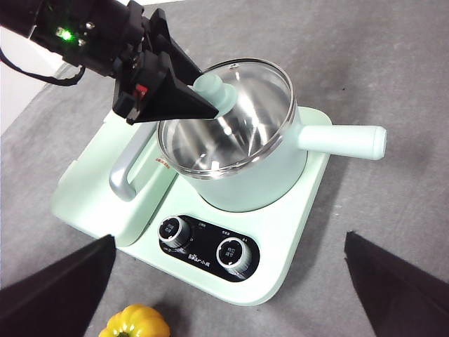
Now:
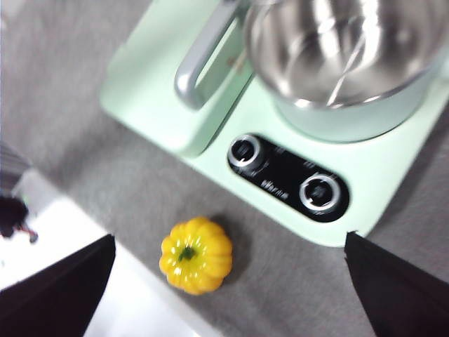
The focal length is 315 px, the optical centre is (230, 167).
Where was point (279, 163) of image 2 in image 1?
[202, 236]
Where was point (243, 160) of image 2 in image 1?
[170, 237]
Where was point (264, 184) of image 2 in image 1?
[189, 257]
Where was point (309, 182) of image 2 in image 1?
[222, 245]
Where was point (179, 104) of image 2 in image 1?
[118, 198]
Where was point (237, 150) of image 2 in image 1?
[164, 229]
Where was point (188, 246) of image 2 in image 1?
[122, 331]
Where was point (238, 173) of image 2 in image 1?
[168, 251]
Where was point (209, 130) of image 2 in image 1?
[142, 217]
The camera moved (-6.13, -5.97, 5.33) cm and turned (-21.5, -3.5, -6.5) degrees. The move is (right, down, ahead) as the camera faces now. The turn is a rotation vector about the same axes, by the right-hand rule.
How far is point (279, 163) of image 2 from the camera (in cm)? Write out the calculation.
Match in image 1: (202, 236)
Lens distortion: small
Corrected for the turn = (202, 236) rotated by (21.5, 3.5, 6.5) degrees = (221, 114)
Shift in x = 221 - 279 = -58 px
Pixels from centre = 221 - 230 = -9 px
Depth = (focal length * move right - pixels from centre * move ahead) / shift = (315 * (-6.13) - (-9) * 5.33) / (-58) = (-1930.95 - (-47.97)) / (-58) = -1882.98 / (-58) = 32.5 cm
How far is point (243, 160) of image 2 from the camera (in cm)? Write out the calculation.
Match in image 1: (170, 237)
Lens distortion: small
Corrected for the turn = (170, 237) rotated by (21.5, 3.5, 6.5) degrees = (190, 111)
Shift in x = 190 - 243 = -53 px
Pixels from centre = 190 - 230 = -40 px
Depth = (focal length * move right - pixels from centre * move ahead) / shift = (315 * (-6.13) - (-40) * 5.33) / (-53) = (-1930.95 - (-213.2)) / (-53) = -1717.75 / (-53) = 32.4 cm
